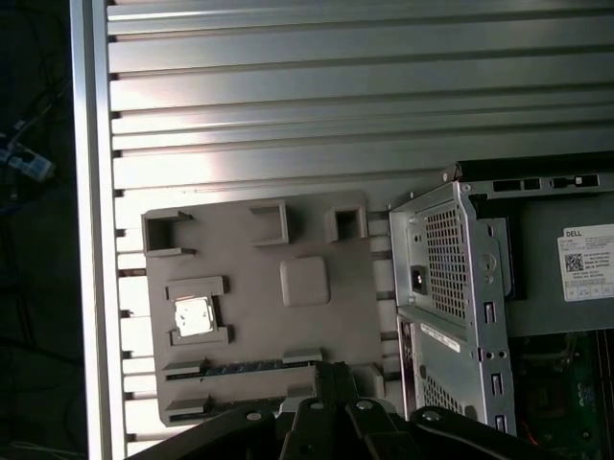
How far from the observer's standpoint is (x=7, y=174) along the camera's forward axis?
115.8 cm

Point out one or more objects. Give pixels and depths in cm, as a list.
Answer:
- cpu (193, 316): 35.1 cm

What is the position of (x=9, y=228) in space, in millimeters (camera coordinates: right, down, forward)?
(-945, -20, 1189)

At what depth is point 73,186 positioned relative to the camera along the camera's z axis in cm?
120.3

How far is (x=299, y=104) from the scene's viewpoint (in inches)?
15.05

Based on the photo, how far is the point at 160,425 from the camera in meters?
0.37

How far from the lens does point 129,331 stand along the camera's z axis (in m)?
0.37

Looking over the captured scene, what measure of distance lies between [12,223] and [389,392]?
1319 mm

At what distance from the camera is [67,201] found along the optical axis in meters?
1.20

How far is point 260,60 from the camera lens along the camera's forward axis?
383mm

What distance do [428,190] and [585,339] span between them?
0.25 metres

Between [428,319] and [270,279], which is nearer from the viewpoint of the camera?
[428,319]

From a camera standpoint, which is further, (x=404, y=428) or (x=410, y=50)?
(x=410, y=50)

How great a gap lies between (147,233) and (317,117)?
0.646 feet

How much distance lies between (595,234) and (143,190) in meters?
0.37

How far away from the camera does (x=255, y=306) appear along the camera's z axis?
0.36 meters

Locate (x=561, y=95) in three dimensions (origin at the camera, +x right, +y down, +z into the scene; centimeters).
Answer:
(26.3, -14.5, 38.8)

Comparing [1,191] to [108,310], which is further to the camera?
[1,191]
